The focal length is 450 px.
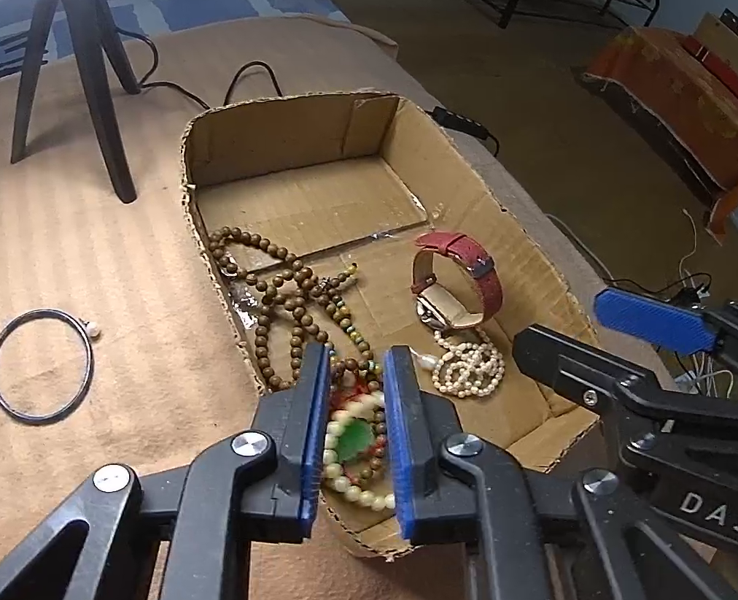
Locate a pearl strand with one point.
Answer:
(468, 364)

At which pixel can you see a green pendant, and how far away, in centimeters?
(353, 443), 21.9 centimeters

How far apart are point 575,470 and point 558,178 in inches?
34.92

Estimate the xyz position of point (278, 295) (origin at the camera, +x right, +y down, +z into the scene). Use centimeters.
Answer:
(-5.1, -0.2, 25.0)

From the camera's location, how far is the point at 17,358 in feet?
0.659

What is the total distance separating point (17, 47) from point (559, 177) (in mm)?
1094

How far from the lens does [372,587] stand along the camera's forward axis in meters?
0.197

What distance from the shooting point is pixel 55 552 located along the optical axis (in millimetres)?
49

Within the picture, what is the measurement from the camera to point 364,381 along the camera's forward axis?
0.796ft

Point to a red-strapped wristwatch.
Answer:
(457, 280)

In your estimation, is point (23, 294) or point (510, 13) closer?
point (23, 294)

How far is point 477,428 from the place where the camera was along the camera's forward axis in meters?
0.248

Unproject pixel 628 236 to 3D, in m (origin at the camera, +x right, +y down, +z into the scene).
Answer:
(0.620, -0.135, 0.939)

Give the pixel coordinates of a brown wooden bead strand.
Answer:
[278,294]

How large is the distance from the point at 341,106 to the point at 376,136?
46 mm

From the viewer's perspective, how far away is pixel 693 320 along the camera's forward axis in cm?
15.1

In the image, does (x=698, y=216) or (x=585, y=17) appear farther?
(x=585, y=17)

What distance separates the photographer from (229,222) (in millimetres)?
278

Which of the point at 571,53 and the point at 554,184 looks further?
the point at 571,53

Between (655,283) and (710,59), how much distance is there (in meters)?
1.078

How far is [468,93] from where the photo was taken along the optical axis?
3.592 feet
